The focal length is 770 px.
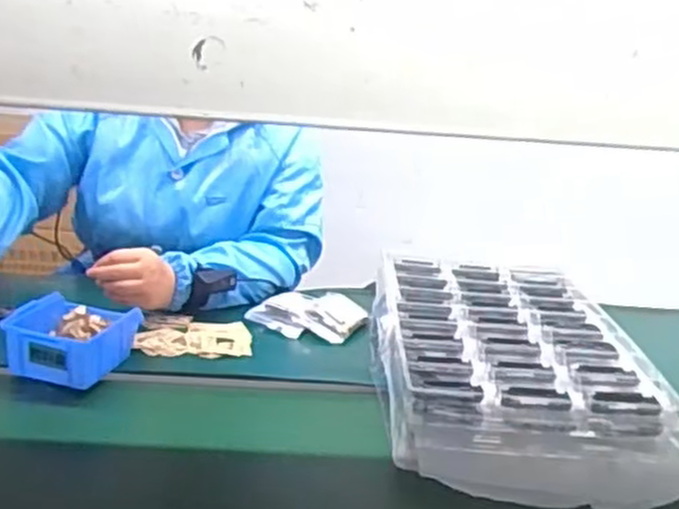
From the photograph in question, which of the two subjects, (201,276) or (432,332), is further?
(201,276)

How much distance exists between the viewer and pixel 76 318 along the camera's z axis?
38.94 inches

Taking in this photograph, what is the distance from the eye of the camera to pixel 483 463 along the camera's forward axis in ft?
2.593

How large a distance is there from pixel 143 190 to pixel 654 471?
852 millimetres

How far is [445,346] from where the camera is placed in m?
0.920

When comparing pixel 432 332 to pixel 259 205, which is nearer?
pixel 432 332

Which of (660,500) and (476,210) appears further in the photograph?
(476,210)

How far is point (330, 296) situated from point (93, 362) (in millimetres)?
358

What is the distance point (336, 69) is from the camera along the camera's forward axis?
0.216 meters

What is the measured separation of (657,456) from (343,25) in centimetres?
70.0

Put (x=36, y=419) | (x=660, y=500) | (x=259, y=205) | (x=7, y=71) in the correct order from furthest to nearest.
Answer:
(x=259, y=205)
(x=36, y=419)
(x=660, y=500)
(x=7, y=71)

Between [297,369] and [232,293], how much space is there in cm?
18.8

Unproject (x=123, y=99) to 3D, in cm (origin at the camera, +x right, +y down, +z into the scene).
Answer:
(-6.1, -4.4, 21.5)

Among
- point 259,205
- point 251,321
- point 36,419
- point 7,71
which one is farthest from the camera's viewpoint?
point 259,205

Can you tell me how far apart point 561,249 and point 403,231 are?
1.491ft

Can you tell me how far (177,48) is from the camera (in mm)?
212

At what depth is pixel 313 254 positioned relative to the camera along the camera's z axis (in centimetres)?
126.8

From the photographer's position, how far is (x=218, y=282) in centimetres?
111.6

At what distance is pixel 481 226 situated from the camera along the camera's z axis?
7.532 ft

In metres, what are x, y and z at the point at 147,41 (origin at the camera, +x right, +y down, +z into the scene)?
(-0.053, -0.059, 0.211)

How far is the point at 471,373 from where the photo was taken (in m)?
0.868

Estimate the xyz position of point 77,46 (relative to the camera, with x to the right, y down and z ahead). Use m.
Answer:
(-0.073, -0.058, 0.211)

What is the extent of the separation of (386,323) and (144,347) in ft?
1.013
